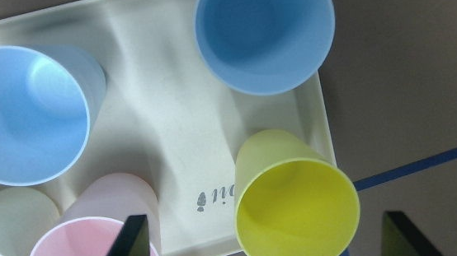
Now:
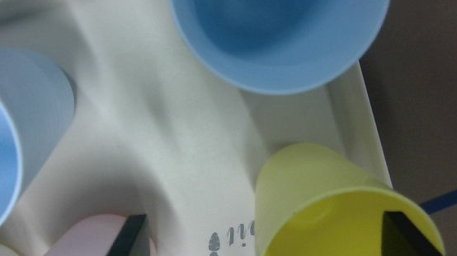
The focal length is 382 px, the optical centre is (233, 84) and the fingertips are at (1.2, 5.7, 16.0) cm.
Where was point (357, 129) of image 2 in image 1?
[314, 121]
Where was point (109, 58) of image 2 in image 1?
[134, 57]
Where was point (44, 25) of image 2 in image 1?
[87, 29]
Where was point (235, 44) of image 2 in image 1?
[230, 54]
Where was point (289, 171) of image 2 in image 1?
[262, 148]
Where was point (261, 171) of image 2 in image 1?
[241, 148]
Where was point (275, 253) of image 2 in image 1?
[247, 204]
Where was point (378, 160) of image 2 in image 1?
[327, 145]
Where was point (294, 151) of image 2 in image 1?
[266, 135]
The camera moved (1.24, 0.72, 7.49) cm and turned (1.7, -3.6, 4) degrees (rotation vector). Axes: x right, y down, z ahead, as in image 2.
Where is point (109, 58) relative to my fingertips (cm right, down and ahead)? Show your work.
Match in image 1: (134, 57)
Lens distortion: small
Corrected for the turn = (134, 57) rotated by (-1.7, 3.6, -4) degrees = (158, 75)
Disparity in x = 158 - 109 = 49 px
Pixels from centre = 158 - 233 = -75 px
Depth = (focal length * move right - pixels from centre * move ahead) / disparity = (382 * 1.24 - (-75) * 7.49) / 49 = (473.68 - (-561.75)) / 49 = 1035.43 / 49 = 21.1 cm
Right of the camera = (x - centre x) * depth / focal length = (109 - 233) * 21.1 / 382 = -6.8 cm
Down from the camera = (y - centre y) * depth / focal length = (58 - 84) * 21.1 / 382 = -1.4 cm
Offset = (right, down, depth) - fingertips = (-6.8, -1.4, 21.1) - (1.2, 5.7, 16.0) = (-8.0, -7.1, 5.1) cm
Would closing now pinch that exact spot? no
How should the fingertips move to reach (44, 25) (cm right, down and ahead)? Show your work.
Match in image 1: (87, 29)
Lens distortion: small
Corrected for the turn = (87, 29) rotated by (-1.7, 3.6, -4) degrees = (111, 51)
Disparity in x = 111 - 44 = 67 px
Pixels from centre = 111 - 233 = -122 px
Depth = (focal length * move right - pixels from centre * move ahead) / disparity = (382 * 1.24 - (-122) * 7.49) / 67 = (473.68 - (-913.78)) / 67 = 1387.46 / 67 = 20.7 cm
Right of the camera = (x - centre x) * depth / focal length = (44 - 233) * 20.7 / 382 = -10.2 cm
Down from the camera = (y - centre y) * depth / focal length = (25 - 84) * 20.7 / 382 = -3.2 cm
Offset = (right, down, depth) - fingertips = (-10.2, -3.2, 20.7) - (1.2, 5.7, 16.0) = (-11.4, -8.9, 4.7) cm
Would closing now pinch that exact spot? no
